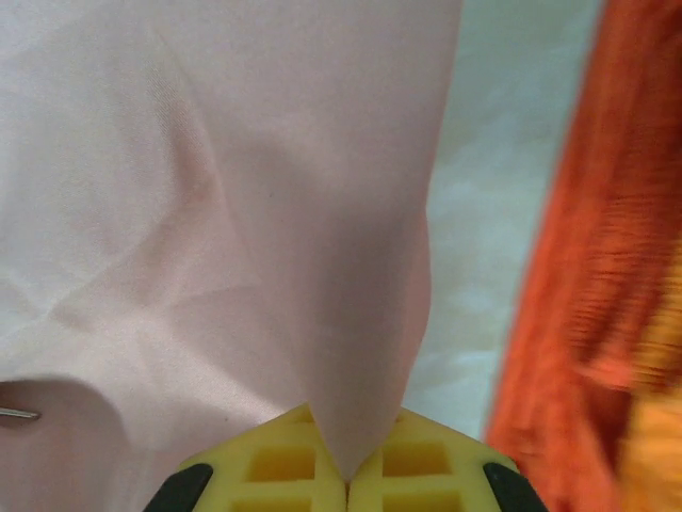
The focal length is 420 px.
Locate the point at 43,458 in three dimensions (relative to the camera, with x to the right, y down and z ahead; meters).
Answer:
(-0.144, 0.096, 0.201)

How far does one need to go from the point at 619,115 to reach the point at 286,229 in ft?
0.52

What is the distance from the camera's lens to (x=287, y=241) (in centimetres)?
19.3

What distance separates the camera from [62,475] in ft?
0.67

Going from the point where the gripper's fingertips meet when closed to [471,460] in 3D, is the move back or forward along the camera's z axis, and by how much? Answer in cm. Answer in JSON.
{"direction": "back", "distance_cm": 2.9}

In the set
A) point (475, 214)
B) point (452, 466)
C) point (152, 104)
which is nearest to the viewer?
point (452, 466)

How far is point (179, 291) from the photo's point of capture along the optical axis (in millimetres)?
193

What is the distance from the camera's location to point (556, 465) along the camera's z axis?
0.20 m

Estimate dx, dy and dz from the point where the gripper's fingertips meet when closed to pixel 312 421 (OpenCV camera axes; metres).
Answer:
(-0.006, -0.005, -0.013)

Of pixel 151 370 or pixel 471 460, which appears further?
pixel 151 370

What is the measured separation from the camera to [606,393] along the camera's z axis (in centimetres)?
19.1

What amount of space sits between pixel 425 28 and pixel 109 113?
5.65 inches

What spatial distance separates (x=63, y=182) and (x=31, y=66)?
0.05 m

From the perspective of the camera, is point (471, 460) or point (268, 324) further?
point (268, 324)

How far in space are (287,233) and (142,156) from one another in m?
0.07

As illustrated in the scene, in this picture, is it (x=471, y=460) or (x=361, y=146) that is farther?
(x=361, y=146)

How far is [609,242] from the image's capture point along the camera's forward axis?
19.1 cm

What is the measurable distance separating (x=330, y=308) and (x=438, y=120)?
0.10 meters

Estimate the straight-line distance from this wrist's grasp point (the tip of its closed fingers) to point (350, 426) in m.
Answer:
0.02

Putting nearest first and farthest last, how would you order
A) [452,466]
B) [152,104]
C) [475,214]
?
[452,466], [152,104], [475,214]

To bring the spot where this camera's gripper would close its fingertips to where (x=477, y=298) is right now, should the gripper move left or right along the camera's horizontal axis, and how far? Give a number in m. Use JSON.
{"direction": "right", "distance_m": 0.066}

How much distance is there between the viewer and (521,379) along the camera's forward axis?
0.676 ft

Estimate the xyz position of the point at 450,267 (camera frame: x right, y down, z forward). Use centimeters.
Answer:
(5.2, 0.3, 20.0)

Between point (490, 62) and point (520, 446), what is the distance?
0.600 ft

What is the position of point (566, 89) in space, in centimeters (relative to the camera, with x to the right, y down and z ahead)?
(10.4, -7.9, 19.2)

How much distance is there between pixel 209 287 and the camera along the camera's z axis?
0.19 m

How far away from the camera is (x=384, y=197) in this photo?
0.631 ft
